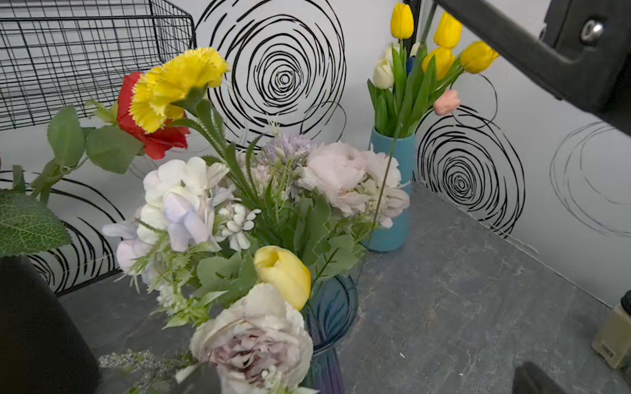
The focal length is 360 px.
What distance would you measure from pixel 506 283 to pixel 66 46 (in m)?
0.73

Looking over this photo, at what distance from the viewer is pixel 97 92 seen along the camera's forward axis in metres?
0.55

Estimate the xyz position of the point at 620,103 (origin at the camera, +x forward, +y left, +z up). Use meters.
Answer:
(0.110, -0.106, 0.030)

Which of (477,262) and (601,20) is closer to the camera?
(601,20)

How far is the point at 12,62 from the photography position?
480 millimetres

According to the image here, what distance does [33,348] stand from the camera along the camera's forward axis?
413 mm

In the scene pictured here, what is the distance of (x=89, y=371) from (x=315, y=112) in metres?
0.53

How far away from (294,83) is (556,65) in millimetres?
638

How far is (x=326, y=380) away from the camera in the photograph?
344mm

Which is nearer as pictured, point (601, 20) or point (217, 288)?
point (601, 20)

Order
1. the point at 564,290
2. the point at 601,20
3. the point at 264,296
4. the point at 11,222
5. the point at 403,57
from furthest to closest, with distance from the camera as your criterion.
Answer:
the point at 564,290 > the point at 403,57 > the point at 11,222 > the point at 264,296 > the point at 601,20

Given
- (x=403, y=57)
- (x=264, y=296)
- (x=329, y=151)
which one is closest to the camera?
(x=264, y=296)

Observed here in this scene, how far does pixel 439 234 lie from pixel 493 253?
0.348 ft

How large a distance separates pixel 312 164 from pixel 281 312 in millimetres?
122

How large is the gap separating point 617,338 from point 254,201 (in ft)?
1.72

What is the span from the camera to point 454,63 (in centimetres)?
46.1

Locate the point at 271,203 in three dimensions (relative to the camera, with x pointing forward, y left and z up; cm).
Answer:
(29.4, 3.2, -0.4)

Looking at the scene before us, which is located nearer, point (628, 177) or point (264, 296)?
point (264, 296)

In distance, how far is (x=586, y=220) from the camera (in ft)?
1.97

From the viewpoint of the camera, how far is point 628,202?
1.750ft

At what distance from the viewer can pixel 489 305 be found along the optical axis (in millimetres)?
570

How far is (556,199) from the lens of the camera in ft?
2.08

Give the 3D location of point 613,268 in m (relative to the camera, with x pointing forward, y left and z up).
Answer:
(0.586, -0.533, -0.120)
